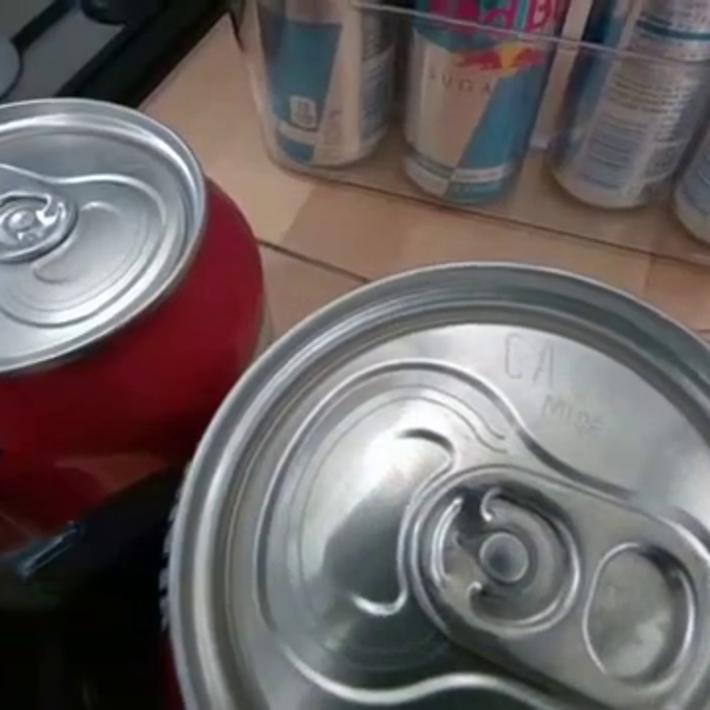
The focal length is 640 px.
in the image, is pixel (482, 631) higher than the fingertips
No.
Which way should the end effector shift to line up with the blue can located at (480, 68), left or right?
Right.
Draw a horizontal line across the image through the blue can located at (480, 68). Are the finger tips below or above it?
Below.
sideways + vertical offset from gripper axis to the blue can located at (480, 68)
Right: 3.1 cm, up: 7.5 cm.
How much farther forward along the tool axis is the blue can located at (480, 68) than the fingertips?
13.7 cm.
